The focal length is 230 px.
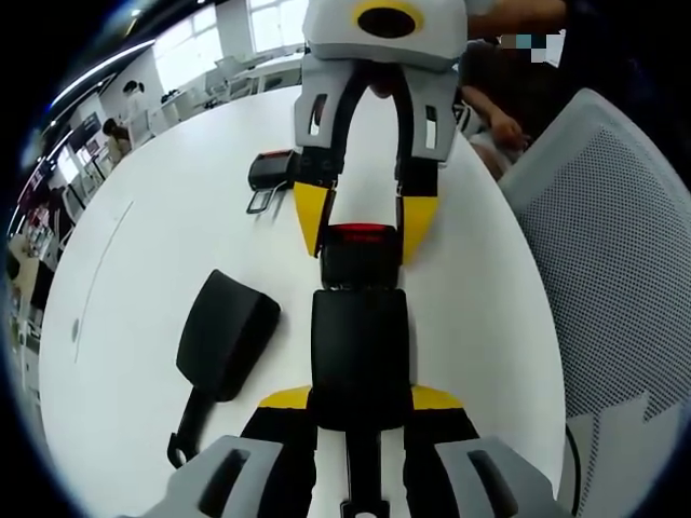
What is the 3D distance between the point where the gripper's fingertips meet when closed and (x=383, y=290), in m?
0.052

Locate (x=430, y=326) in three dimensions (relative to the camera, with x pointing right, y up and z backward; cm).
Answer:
(5.1, -3.4, -14.5)

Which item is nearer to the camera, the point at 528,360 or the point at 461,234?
the point at 528,360

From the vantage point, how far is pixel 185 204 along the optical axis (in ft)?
0.720

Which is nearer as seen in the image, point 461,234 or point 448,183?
point 461,234

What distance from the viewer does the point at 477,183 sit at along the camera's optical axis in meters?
0.217

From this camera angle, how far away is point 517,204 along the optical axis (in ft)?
0.664

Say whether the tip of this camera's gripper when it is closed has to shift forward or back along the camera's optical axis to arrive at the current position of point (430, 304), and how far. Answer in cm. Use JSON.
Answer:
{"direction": "forward", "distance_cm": 3.7}

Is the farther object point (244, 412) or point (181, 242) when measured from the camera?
point (181, 242)

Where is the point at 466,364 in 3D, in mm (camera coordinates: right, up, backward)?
(75, -59, -132)

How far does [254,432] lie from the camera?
6.0 centimetres

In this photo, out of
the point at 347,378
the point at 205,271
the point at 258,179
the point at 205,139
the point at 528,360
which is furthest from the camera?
the point at 205,139

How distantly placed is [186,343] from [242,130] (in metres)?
0.373

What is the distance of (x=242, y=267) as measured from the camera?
0.172 m

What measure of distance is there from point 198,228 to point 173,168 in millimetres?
225

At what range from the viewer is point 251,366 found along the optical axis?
0.434 ft

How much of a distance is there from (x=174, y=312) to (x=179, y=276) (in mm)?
36

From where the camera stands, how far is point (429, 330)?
144 millimetres

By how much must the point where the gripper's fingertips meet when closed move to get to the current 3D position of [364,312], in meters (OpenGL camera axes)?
(0.001, 0.039, -0.003)

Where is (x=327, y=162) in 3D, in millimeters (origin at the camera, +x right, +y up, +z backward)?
(-16, 68, -125)

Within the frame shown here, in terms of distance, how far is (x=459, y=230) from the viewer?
0.602 ft

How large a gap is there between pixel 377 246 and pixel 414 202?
3.7 centimetres

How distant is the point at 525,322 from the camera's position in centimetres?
14.1

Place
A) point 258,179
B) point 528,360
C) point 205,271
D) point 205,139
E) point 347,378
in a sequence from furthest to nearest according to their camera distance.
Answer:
point 205,139
point 258,179
point 205,271
point 528,360
point 347,378

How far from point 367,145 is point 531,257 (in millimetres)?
227

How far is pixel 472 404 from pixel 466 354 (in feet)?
0.115

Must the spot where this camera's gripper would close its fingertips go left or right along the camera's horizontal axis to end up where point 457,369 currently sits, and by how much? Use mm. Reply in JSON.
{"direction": "right", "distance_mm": 63}
